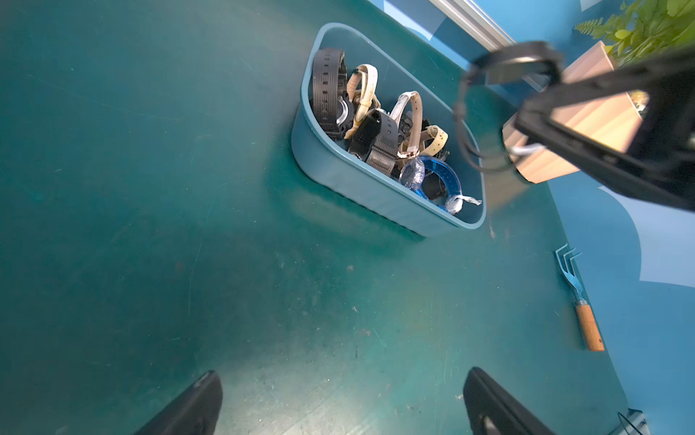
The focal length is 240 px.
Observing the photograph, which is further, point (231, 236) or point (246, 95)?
point (246, 95)

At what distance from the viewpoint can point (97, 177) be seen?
0.543 ft

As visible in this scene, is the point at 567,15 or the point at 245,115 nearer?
the point at 245,115

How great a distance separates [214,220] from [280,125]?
0.12 m

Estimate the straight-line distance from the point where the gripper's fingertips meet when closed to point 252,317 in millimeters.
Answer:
118

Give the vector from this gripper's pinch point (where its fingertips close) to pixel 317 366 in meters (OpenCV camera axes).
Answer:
(-0.022, 0.055, 0.108)

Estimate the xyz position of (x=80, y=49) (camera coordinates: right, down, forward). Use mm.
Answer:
(-197, -128, 182)

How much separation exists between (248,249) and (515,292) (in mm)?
409

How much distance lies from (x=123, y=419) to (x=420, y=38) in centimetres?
63.6

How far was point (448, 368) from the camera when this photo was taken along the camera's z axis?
273 mm

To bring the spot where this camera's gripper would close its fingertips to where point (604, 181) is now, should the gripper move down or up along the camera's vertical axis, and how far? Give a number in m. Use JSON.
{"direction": "up", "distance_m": 0.072}

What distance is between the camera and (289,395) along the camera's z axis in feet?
0.61

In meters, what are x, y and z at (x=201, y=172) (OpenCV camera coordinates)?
(-0.117, -0.046, 0.201)

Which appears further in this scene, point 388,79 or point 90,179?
point 388,79

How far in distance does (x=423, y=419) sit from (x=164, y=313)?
246 millimetres

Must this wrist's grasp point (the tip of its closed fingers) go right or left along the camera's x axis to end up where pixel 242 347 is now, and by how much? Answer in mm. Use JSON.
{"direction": "left", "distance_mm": 75}

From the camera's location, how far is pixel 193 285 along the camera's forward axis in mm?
176

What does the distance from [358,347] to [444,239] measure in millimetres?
189

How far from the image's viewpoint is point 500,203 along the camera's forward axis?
1.477 feet

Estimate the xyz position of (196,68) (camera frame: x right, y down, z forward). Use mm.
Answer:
(-136, -140, 224)

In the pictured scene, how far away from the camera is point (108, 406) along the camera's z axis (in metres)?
0.14

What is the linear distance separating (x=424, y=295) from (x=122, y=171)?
30.0 cm

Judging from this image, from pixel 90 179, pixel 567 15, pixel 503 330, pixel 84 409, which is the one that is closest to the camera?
pixel 84 409

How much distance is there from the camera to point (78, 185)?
15.9 centimetres

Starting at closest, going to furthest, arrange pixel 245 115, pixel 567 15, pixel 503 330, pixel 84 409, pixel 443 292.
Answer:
pixel 84 409 → pixel 245 115 → pixel 443 292 → pixel 503 330 → pixel 567 15

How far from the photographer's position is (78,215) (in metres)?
0.15

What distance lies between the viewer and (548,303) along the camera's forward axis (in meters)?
0.43
